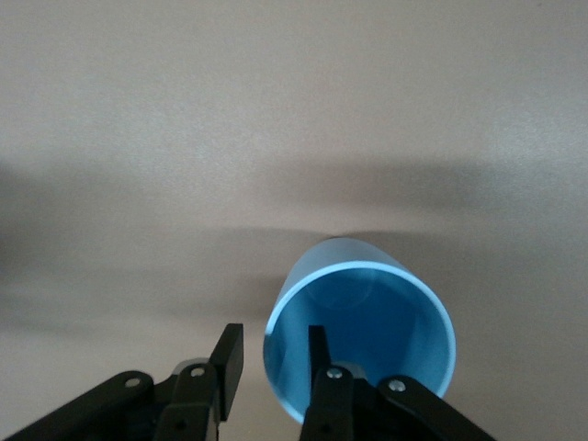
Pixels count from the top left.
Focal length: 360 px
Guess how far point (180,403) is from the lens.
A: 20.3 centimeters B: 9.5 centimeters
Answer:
B
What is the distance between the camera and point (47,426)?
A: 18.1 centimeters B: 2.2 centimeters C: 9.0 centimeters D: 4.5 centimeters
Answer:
C
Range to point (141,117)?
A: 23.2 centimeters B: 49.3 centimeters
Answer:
A
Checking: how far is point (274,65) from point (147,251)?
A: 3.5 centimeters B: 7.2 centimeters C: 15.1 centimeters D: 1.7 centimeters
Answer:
C
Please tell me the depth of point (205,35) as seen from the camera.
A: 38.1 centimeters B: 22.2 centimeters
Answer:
B
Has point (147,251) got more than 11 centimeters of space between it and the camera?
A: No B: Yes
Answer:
B
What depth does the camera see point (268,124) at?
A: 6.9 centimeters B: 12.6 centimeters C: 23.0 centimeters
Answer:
C
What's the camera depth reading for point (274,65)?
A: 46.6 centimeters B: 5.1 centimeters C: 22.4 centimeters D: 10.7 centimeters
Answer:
C
